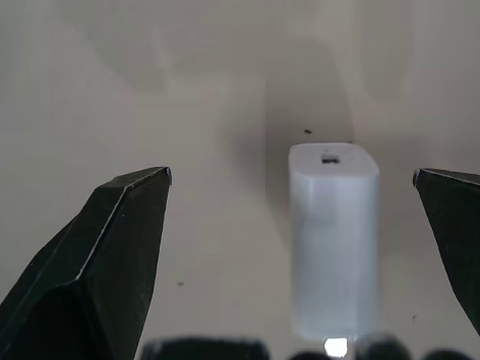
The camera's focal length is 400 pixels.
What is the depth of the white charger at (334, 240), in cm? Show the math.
True size ≈ 5.7 cm
Edge pixels: (334, 143), (334, 338)
Size in the image = 338 - 143 = 195 px
Depth = focal length × true size / size in the image = 400 × 5.7 / 195 = 11.7 cm
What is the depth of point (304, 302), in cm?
11.1
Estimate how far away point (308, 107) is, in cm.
13.5
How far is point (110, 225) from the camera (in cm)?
6.8
